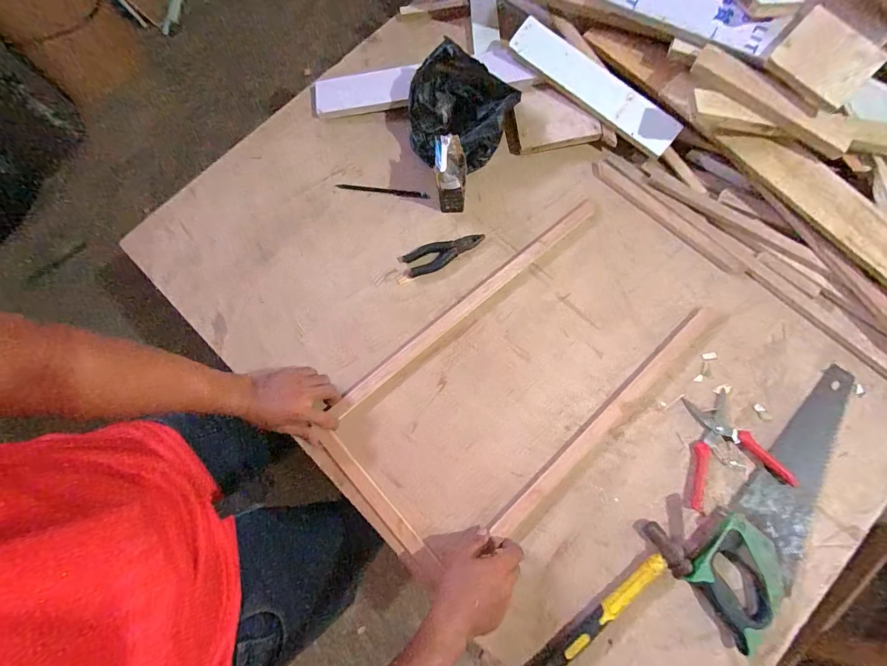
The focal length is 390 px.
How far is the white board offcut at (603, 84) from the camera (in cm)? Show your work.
Opposite edges: (515, 30), (671, 144)
Physical size across the line of sight ≈ 34.1 cm
Apparent size = sqrt((671 - 515)^2 + (144 - 30)^2) = 193 px
Distance from the camera = focal length * physical size / apparent size = 390 * 34.1 / 193 = 68.9 cm
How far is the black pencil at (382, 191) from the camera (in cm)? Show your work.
Opposite edges: (335, 186), (429, 196)
Physical size across the line of sight ≈ 17.6 cm
Apparent size = sqrt((429 - 335)^2 + (196 - 186)^2) = 95 px
Distance from the camera = focal length * physical size / apparent size = 390 * 17.6 / 95 = 72.3 cm
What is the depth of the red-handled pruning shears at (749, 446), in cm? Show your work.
Opposite edges: (681, 399), (798, 485)
Physical size across the line of sight ≈ 22.3 cm
Apparent size = sqrt((798 - 681)^2 + (485 - 399)^2) = 145 px
Distance from the camera = focal length * physical size / apparent size = 390 * 22.3 / 145 = 60.0 cm
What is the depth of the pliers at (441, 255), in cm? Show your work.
Opposite edges: (399, 262), (484, 234)
Physical size across the line of sight ≈ 15.9 cm
Apparent size = sqrt((484 - 399)^2 + (262 - 234)^2) = 89 px
Distance from the camera = focal length * physical size / apparent size = 390 * 15.9 / 89 = 69.7 cm
